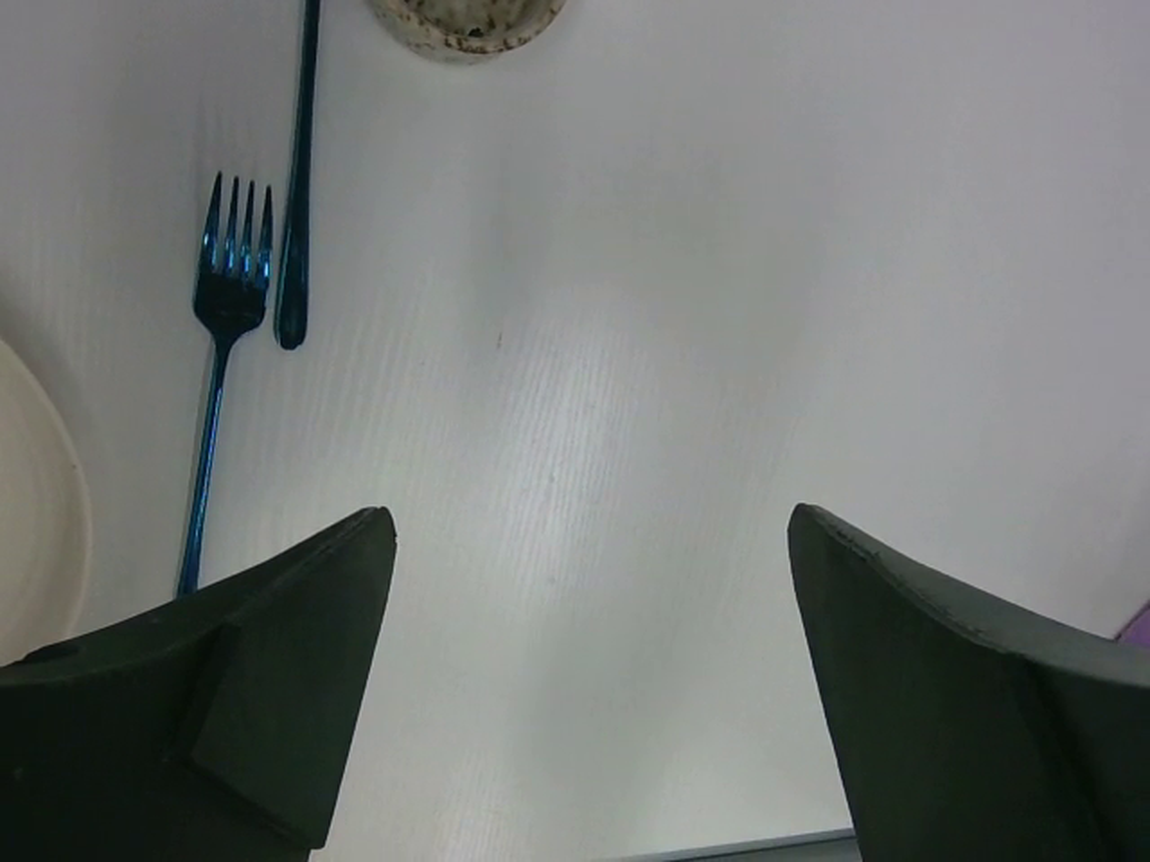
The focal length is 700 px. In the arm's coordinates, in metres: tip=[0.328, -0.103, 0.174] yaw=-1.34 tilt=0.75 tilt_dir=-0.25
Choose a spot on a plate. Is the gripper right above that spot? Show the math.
Plate: pixel (45, 510)
Where the gripper would land: (444, 403)
Error right in the picture ≈ -0.144 m
Error up in the picture ≈ -0.029 m
Picture right, in the arm's axes = (cos(yaw), sin(yaw)) = (cos(-1.34), sin(-1.34)) = (0.229, -0.973)
Picture up, in the arm's axes = (-sin(yaw), cos(yaw)) = (0.973, 0.229)
Move = error right × picture right + error up × picture up = -0.144 × (0.229, -0.973) + (-0.029) × (0.973, 0.229) = (-0.061, 0.133) m
Target = tip + move = (0.328, -0.103) + (-0.061, 0.133) = (0.267, 0.030) m
Distance to move = √((-0.061)² + 0.133²) = 0.146 m
Lined up (within 0.02 m)? 0.146 ≥ 0.02, so no
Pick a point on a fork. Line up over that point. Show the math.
Fork: pixel (229, 304)
Where the gripper would land: (444, 403)
Error right in the picture ≈ -0.077 m
Error up in the picture ≈ 0.042 m
Picture right, in the arm's axes = (cos(yaw), sin(yaw)) = (cos(-1.34), sin(-1.34)) = (0.229, -0.973)
Picture up, in the arm's axes = (-sin(yaw), cos(yaw)) = (0.973, 0.229)
Move = error right × picture right + error up × picture up = -0.077 × (0.229, -0.973) + 0.042 × (0.973, 0.229) = (0.023, 0.085) m
Target = tip + move = (0.328, -0.103) + (0.023, 0.085) = (0.351, -0.018) m
Distance to move = √(0.023² + 0.085²) = 0.088 m
Lined up before moving (within 0.02 m)? 0.088 ≥ 0.02, so no
